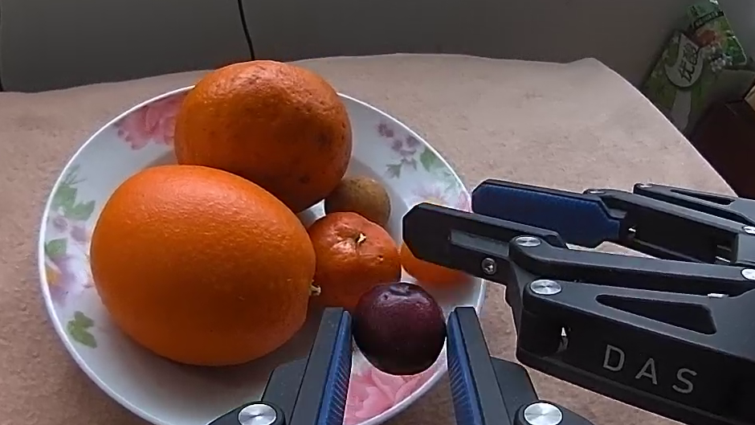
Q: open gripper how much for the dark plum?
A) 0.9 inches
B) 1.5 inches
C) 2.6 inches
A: A) 0.9 inches
